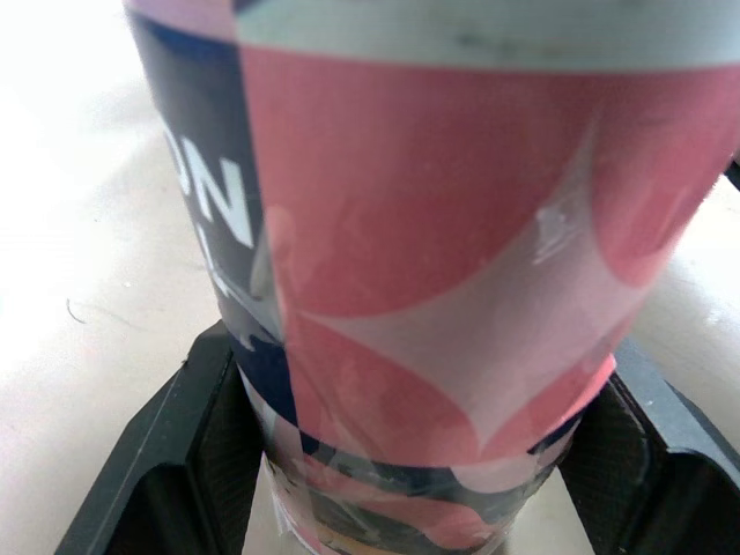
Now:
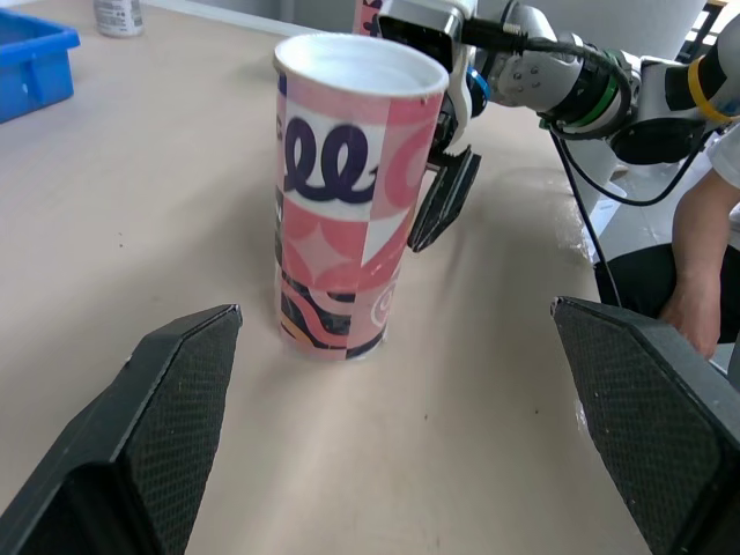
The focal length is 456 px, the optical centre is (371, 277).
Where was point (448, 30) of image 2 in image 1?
out of view
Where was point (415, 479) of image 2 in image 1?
out of view
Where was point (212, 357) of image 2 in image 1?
on the gripper
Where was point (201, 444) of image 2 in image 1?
on the gripper
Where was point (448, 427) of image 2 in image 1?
out of view
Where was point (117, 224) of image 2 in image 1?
out of view
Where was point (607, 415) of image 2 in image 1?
on the gripper
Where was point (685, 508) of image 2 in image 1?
on the gripper
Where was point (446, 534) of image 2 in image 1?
out of view
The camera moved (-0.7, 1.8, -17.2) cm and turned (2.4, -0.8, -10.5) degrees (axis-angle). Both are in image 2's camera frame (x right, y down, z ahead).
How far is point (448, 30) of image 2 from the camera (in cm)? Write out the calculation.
Match in image 1: out of view, so can't triangulate
Depth by eye ≈ 22.2 cm
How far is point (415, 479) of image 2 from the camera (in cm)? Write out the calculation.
Match in image 1: out of view, so can't triangulate
Depth by eye ≈ 19.9 cm
